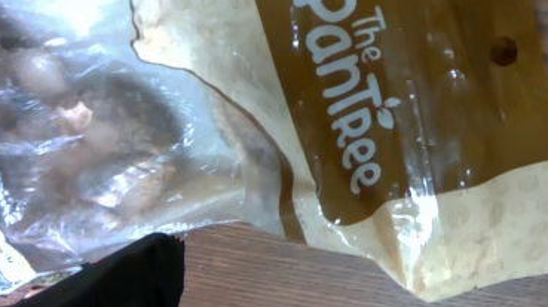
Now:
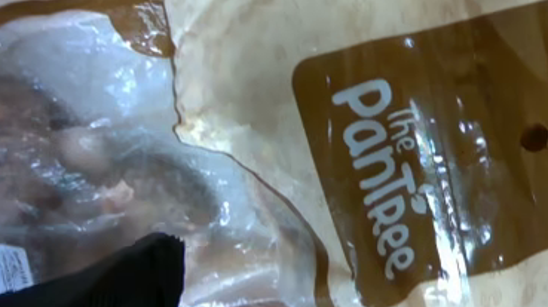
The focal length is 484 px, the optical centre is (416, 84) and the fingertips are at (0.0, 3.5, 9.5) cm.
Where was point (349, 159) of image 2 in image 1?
[312, 65]
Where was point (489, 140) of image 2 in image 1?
[457, 52]
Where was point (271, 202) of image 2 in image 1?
[236, 121]
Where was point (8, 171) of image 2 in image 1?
out of view
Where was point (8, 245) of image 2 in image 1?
out of view
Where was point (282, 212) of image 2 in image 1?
[248, 132]
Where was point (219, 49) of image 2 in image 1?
out of view
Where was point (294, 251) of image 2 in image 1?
[259, 170]
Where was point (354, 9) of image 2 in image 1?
out of view
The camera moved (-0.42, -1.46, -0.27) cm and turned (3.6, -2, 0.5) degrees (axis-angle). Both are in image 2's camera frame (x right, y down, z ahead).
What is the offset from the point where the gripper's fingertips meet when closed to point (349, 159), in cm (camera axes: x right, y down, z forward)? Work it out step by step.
Match in image 1: (312, 65)
Lens distortion: small
Without the rotation = (312, 65) rotated by (-3.6, 2, -0.5) degrees = (330, 96)
Disparity in y = 96 − 159 = -63 px
Pixels from centre = 96 − 84 = 12 px
Depth = (focal length × move down − pixels from centre × move ahead) / disparity = (484 × (-1.46) − 12 × (-0.27)) / (-63) = (-706.64 − (-3.24)) / (-63) = -703.4 / (-63) = 11.2 cm
Right of the camera = (x − centre x) × depth / focal length = (349 − 416) × 11.2 / 484 = -1.6 cm
Down from the camera = (y − centre y) × depth / focal length = (159 − 84) × 11.2 / 484 = 1.7 cm
Offset = (right, down, depth) − fingertips = (-1.6, 1.7, 11.2) − (0.0, 3.5, 9.5) = (-1.6, -1.8, 1.7) cm
Between the fingers? no
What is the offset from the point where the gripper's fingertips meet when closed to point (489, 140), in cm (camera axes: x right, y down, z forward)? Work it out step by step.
Match in image 1: (457, 52)
Lens distortion: small
Without the rotation = (457, 52) rotated by (-3.6, 2, -0.5) degrees = (474, 82)
Disparity in y = 82 − 140 = -58 px
Pixels from centre = 82 − 84 = -2 px
Depth = (focal length × move down − pixels from centre × move ahead) / disparity = (484 × (-1.46) − (-2) × (-0.27)) / (-58) = (-706.64 − 0.54) / (-58) = -707.18 / (-58) = 12.2 cm
Right of the camera = (x − centre x) × depth / focal length = (489 − 416) × 12.2 / 484 = 1.8 cm
Down from the camera = (y − centre y) × depth / focal length = (140 − 84) × 12.2 / 484 = 1.4 cm
Offset = (right, down, depth) − fingertips = (1.8, 1.4, 12.2) − (0.0, 3.5, 9.5) = (1.8, -2.1, 2.7) cm
Between the fingers? no
